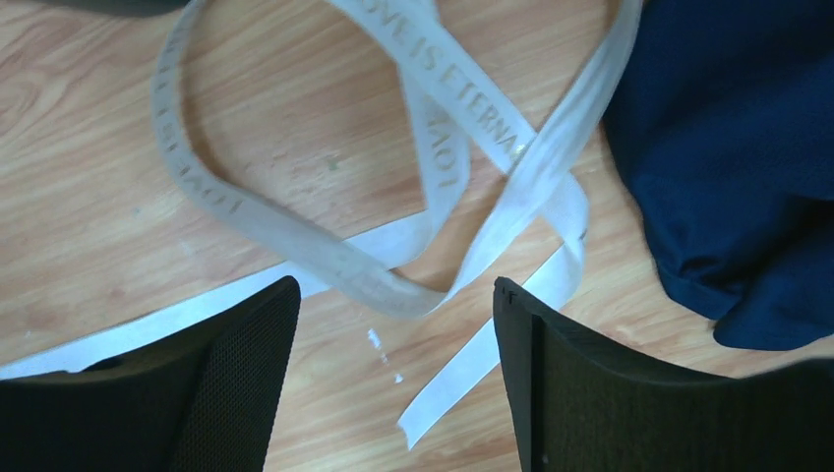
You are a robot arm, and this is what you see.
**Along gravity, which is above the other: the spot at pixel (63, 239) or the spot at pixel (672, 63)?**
the spot at pixel (672, 63)

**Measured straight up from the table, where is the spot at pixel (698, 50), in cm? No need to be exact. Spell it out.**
three centimetres

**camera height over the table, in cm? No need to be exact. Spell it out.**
twenty centimetres

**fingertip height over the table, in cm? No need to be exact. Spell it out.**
seven centimetres

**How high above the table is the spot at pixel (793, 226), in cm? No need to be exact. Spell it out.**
three centimetres

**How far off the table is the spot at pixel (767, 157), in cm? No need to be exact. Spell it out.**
five centimetres

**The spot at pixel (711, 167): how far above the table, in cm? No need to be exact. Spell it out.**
four centimetres

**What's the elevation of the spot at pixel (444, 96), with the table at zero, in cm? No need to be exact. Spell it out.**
zero centimetres

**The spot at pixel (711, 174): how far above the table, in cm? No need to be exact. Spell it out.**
three centimetres

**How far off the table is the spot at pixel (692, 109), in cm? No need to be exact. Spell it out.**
four centimetres

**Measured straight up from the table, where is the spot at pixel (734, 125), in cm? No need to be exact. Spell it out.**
five centimetres

